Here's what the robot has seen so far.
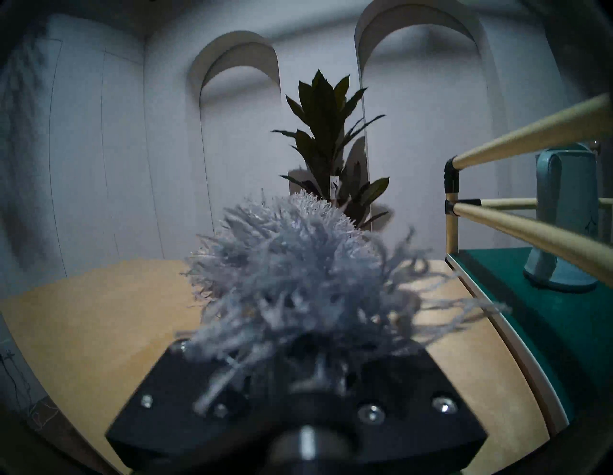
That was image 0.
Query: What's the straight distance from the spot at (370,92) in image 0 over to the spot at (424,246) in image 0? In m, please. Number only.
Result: 1.06
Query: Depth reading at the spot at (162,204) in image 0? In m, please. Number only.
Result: 1.83
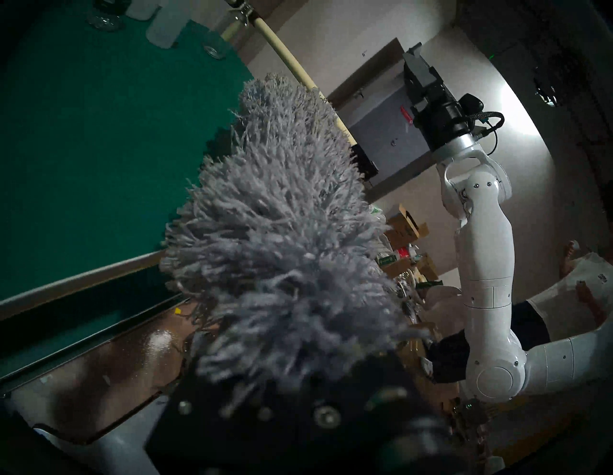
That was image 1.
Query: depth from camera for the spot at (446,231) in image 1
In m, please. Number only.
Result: 3.54
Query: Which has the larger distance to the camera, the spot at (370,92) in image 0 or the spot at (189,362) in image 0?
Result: spot at (370,92) in image 0
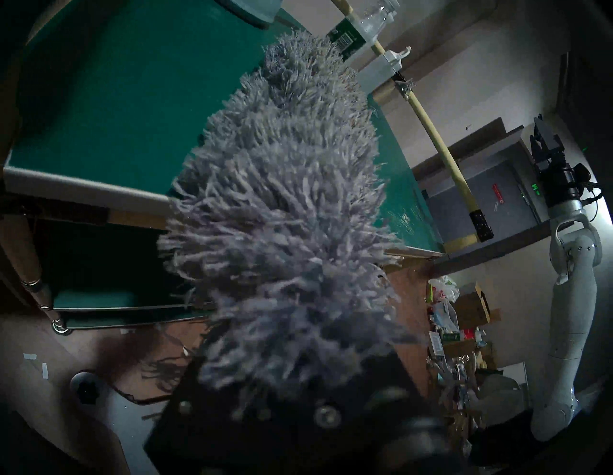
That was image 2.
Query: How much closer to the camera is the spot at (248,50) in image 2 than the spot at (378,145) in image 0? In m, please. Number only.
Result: 1.24
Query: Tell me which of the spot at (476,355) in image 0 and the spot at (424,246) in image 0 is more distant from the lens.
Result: spot at (424,246) in image 0
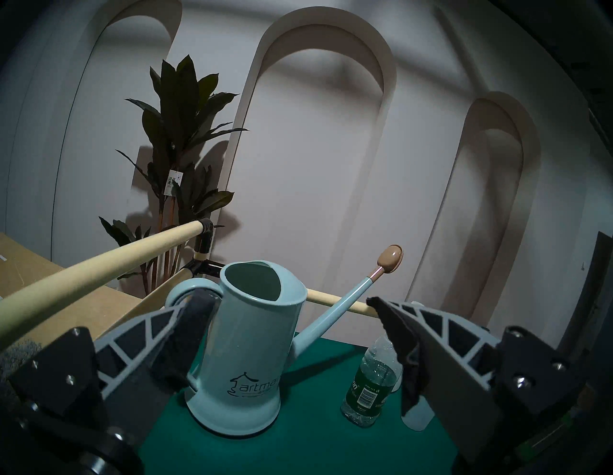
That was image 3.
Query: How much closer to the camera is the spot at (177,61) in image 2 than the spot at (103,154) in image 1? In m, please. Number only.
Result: 0.04
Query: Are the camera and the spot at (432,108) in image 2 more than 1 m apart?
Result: yep
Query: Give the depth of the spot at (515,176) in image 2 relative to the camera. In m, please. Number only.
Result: 4.49
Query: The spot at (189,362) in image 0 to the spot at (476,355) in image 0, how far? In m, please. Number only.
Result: 0.29
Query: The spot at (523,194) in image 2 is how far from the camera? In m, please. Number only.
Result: 4.37
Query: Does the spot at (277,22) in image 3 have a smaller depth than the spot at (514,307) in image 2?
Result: yep
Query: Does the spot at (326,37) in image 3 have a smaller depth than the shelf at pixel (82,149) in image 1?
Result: nope
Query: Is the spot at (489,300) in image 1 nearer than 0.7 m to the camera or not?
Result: yep
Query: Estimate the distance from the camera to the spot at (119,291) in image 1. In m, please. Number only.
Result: 0.39
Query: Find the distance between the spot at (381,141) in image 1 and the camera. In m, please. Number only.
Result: 5.56
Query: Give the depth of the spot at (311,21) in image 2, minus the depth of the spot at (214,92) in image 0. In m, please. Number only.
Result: -0.59
